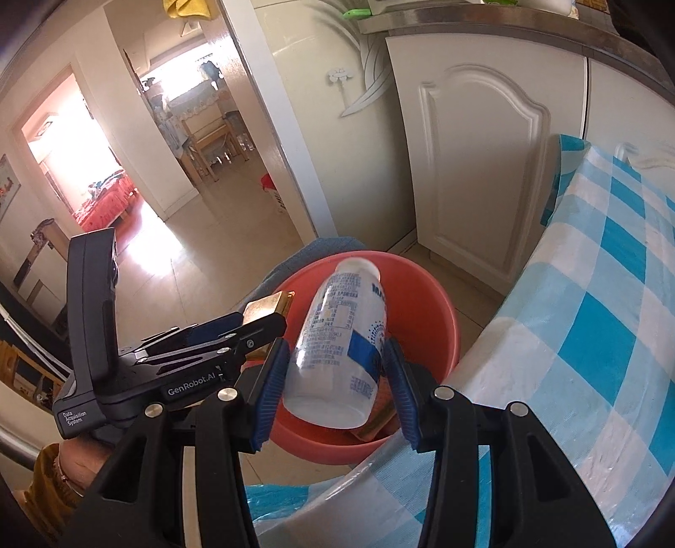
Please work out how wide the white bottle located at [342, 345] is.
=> Approximately 3.7 cm
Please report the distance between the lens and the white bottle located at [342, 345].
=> Approximately 10.5 cm
